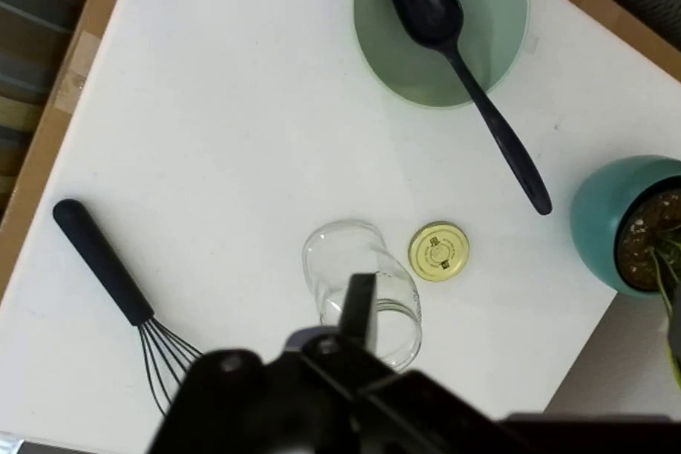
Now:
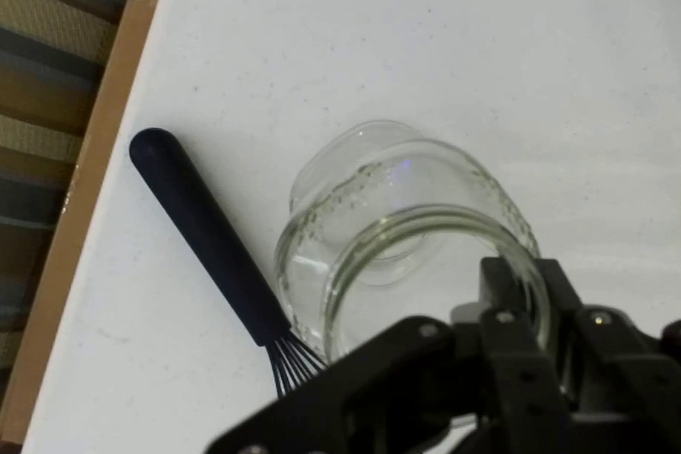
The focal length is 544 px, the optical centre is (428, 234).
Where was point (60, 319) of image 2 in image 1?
out of view
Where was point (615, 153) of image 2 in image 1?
[364, 221]
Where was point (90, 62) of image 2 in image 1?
[19, 131]
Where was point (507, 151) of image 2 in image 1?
[296, 217]
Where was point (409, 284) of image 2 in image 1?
[231, 290]
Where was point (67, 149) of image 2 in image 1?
[0, 185]
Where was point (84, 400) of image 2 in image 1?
[16, 350]
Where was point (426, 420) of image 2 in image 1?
on the gripper
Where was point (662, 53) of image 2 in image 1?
[395, 167]
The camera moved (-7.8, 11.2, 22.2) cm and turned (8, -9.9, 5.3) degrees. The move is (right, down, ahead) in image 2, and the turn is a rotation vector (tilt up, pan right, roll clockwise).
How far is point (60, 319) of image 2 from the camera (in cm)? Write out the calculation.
Match in image 1: out of view, so can't triangulate
Estimated depth ≈ 30.5 cm
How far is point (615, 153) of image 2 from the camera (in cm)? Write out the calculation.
Match in image 1: (364, 221)
Lens distortion: small
With the camera's turn undone = (364, 221) rotated by (-8, 9.9, -5.3) degrees = (461, 299)
Parallax in x = 461 − 615 = -154 px
Pixels from centre = 461 − 428 = 33 px
Depth = (focal length × move right − pixels from centre × move ahead) / parallax = (544 × (-7.8) − 33 × 22.2) / (-154) = (-4243.2 − 732.6) / (-154) = -4975.8 / (-154) = 32.3 cm
